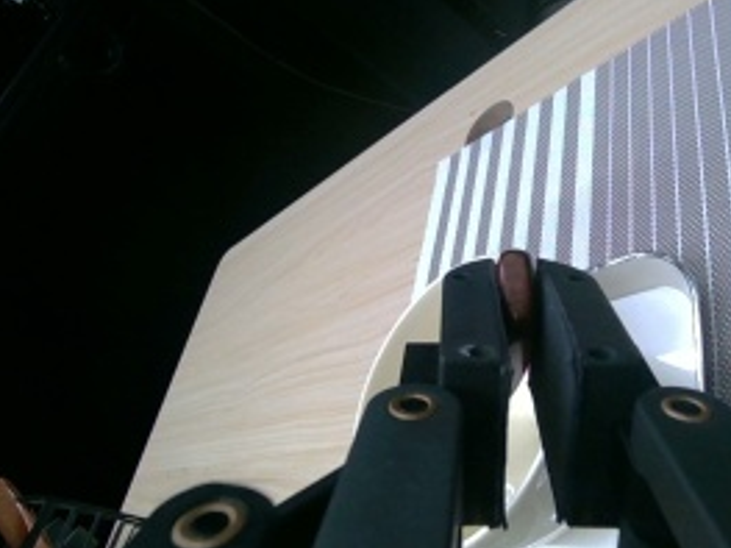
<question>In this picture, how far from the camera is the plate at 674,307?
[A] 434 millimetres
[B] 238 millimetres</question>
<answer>B</answer>
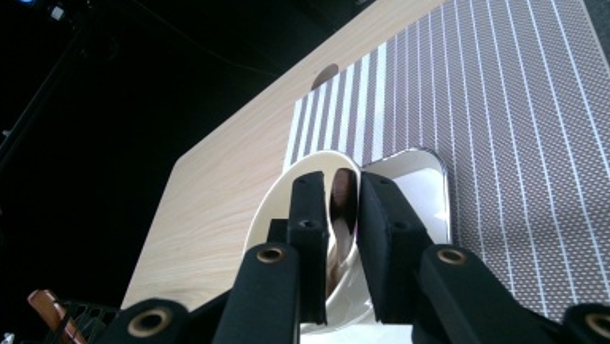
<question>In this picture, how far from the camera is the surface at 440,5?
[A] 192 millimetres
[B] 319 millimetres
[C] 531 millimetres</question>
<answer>B</answer>
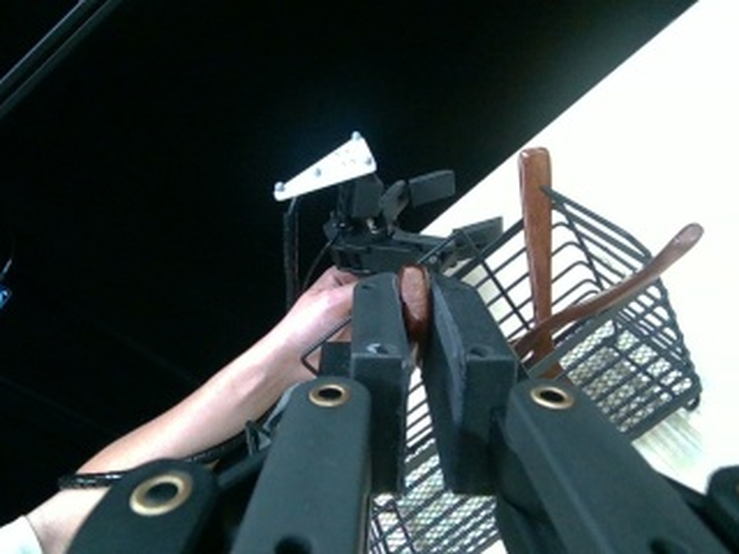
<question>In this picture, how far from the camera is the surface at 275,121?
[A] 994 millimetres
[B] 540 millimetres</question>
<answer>A</answer>
